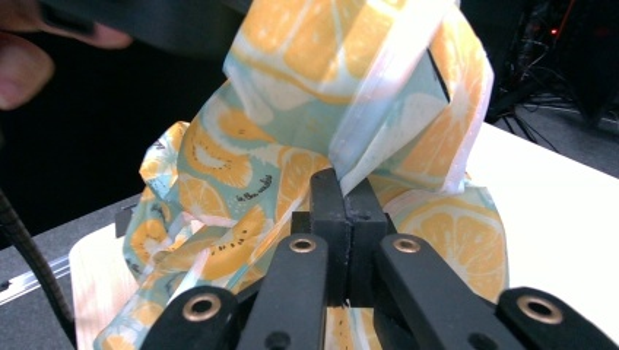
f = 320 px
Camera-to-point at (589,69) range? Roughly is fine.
1333 millimeters
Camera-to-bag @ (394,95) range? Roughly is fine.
88 millimeters
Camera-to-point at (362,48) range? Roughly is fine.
86 millimeters
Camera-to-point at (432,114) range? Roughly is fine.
97 millimeters
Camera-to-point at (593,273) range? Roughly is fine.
304 millimeters
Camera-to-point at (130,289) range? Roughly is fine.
337 millimeters
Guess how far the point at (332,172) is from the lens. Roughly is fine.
116 millimeters
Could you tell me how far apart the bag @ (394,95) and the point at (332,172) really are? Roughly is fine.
39 millimeters
